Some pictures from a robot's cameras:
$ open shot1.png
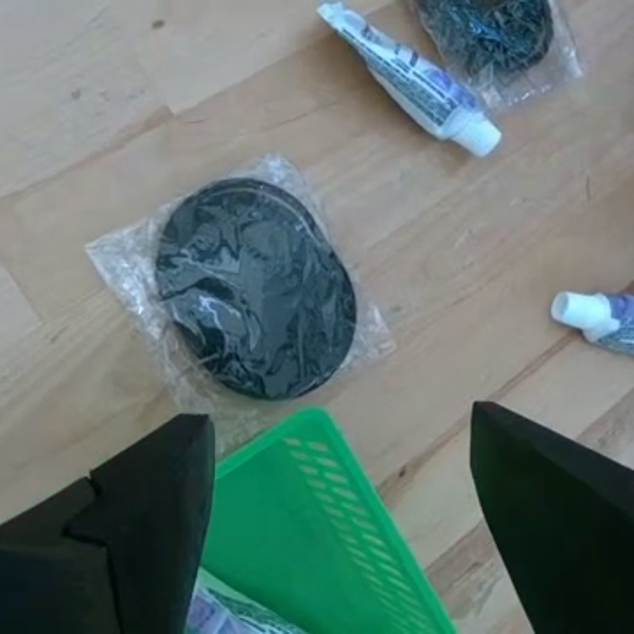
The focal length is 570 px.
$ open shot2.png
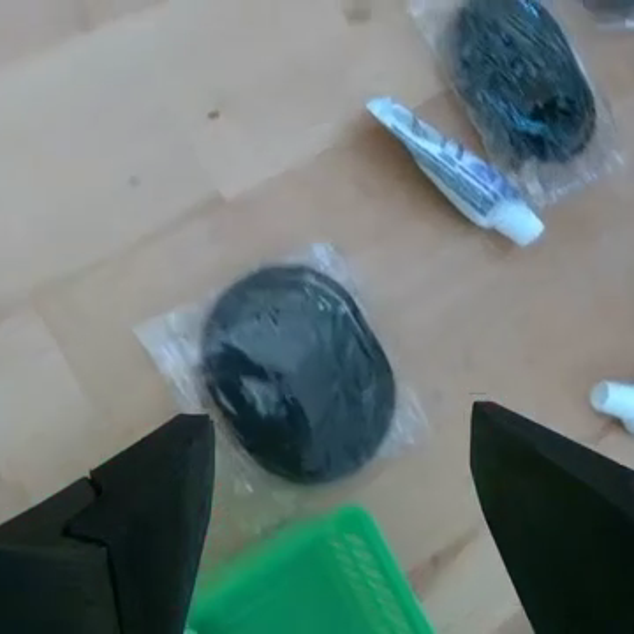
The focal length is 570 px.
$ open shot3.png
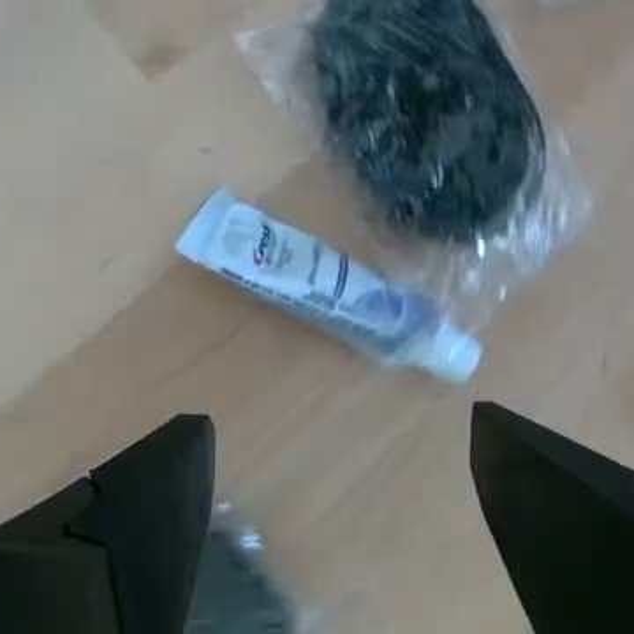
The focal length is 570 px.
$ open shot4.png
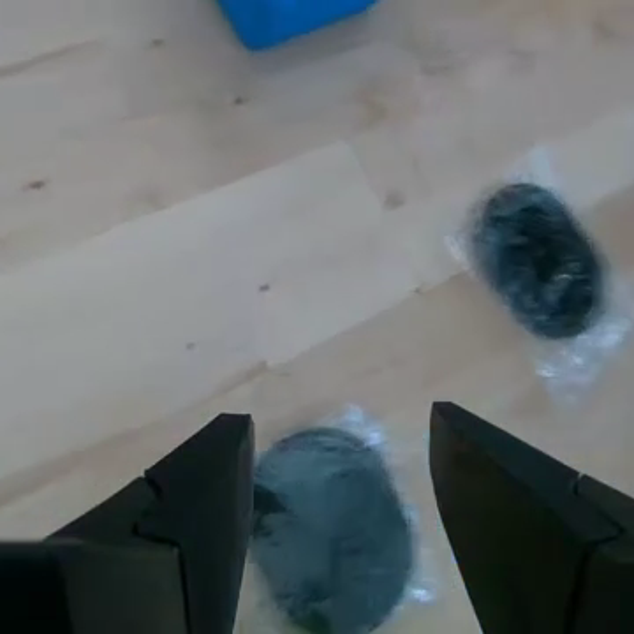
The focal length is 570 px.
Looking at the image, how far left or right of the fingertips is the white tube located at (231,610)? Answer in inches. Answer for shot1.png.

1.3 in to the left

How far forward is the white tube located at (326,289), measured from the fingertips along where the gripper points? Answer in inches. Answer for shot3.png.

approx. 2.4 in

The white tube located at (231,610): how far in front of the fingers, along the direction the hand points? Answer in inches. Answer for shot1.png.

approx. 3.0 in

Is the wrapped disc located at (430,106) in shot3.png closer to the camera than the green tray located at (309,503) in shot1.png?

yes

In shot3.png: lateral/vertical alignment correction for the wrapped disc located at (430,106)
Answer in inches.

1.5 in to the right; 2.3 in up

